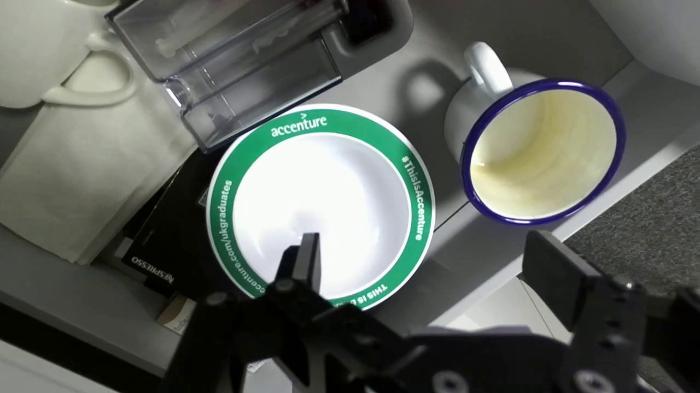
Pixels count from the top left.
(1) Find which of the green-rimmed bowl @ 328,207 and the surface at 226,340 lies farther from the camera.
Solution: the green-rimmed bowl @ 328,207
